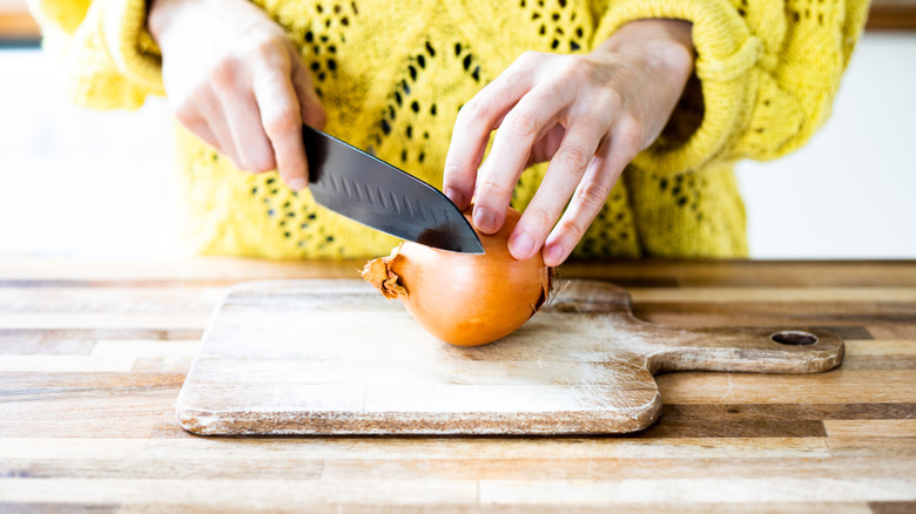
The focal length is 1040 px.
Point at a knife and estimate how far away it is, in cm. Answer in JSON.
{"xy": [384, 196], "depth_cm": 60.3}
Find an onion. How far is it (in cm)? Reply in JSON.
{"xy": [465, 288], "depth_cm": 58.5}
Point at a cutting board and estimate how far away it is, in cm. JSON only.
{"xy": [449, 383], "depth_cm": 58.5}
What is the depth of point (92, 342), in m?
0.649
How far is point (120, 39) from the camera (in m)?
0.675
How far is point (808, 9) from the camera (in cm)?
69.3
